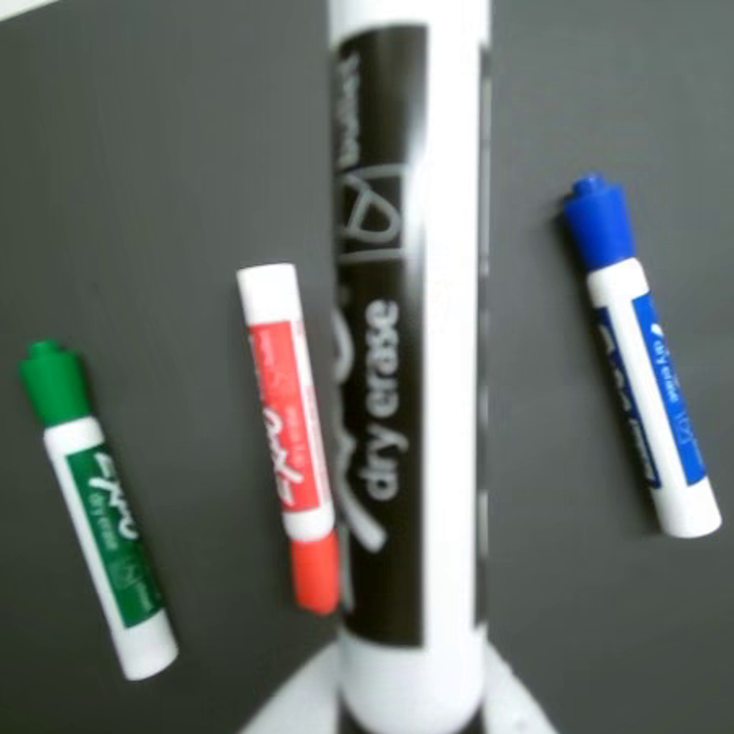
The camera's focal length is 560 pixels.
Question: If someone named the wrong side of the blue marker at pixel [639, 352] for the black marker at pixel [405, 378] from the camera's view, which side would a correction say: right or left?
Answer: left

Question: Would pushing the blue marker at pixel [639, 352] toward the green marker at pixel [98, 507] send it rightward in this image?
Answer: no

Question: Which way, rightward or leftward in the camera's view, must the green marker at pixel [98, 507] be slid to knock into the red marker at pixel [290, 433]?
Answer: rightward

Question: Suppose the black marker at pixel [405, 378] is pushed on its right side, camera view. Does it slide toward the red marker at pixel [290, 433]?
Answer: yes

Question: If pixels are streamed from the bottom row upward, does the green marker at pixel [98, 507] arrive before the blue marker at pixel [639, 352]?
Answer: yes

